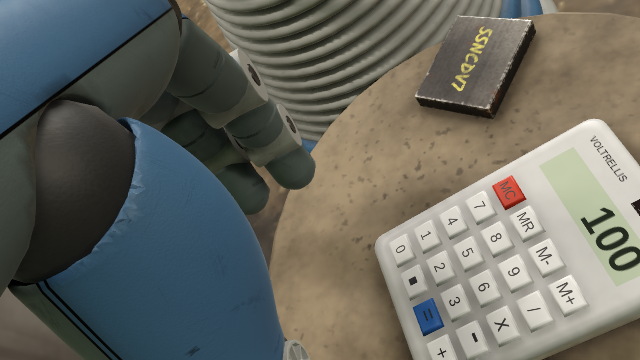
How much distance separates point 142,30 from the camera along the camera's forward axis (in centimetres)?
15.5

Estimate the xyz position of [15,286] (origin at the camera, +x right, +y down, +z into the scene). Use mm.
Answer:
(-60, 21, 114)

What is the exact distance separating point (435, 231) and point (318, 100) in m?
0.569

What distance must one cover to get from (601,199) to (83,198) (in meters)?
0.256

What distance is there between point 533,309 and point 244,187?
15.7 cm

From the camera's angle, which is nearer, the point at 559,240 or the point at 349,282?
the point at 559,240

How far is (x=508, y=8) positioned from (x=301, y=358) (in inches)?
33.43

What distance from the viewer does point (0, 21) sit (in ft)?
0.372

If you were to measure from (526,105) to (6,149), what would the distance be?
318 millimetres

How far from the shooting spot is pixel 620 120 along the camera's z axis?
0.320 meters

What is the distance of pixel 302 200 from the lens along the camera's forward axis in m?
0.409

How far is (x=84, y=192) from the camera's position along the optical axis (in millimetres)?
107

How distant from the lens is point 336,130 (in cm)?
42.5

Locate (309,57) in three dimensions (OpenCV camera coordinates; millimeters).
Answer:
(-15, -169, 795)

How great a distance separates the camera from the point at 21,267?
10.8 centimetres

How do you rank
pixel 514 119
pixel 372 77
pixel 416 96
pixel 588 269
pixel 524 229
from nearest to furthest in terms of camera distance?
pixel 588 269 → pixel 524 229 → pixel 514 119 → pixel 416 96 → pixel 372 77

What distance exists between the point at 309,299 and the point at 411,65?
0.600 ft

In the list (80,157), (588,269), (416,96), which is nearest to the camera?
(80,157)

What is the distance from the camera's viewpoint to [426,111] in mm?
391

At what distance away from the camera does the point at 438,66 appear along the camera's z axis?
38.9cm

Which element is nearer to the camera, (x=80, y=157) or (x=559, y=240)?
(x=80, y=157)

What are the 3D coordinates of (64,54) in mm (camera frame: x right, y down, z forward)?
(-53, -26, 120)

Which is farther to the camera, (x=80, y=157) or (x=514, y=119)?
(x=514, y=119)
